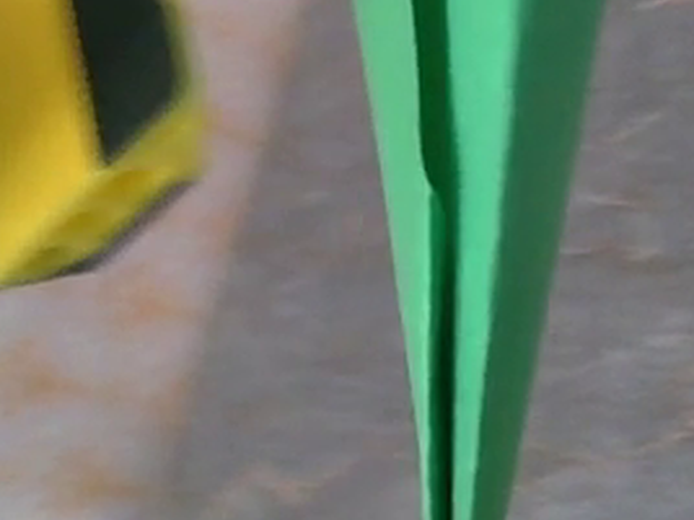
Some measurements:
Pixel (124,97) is 21.8 cm above the table.
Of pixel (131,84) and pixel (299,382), pixel (131,84) is higher.
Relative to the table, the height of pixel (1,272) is 22.2 cm.
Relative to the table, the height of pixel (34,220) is 22.1 cm.
